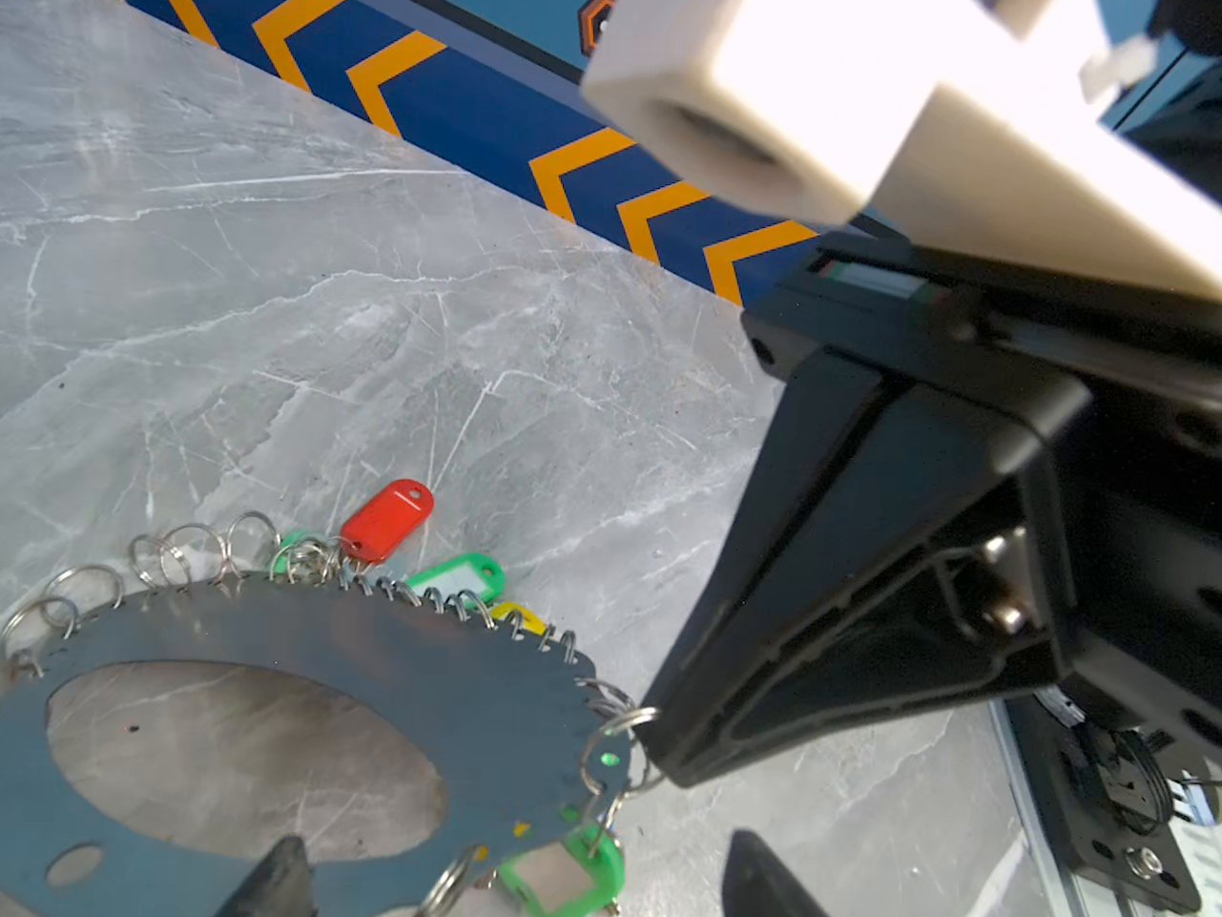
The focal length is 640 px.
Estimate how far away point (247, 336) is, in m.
0.31
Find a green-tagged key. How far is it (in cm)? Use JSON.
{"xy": [468, 573], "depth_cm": 26.4}
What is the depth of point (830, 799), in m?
0.26
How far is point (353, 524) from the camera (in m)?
0.26
